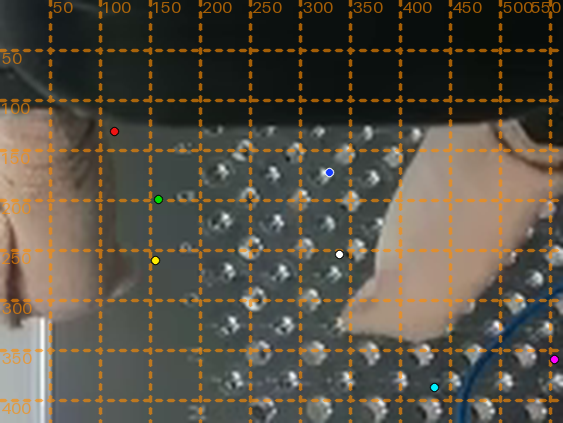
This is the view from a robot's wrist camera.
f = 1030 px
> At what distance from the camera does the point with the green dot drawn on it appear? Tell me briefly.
Maybe 0.374 meters.
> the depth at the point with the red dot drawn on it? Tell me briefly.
0.381 meters or so.
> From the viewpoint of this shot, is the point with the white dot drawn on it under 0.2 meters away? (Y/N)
N
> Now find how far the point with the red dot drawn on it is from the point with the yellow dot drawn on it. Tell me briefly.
The distance is about 0.053 meters.
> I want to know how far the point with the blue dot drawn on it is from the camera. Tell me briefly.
About 0.398 meters.
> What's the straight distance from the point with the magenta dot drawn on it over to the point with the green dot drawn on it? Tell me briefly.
Somewhere around 0.156 meters.
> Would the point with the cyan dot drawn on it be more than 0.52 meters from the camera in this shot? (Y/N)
N
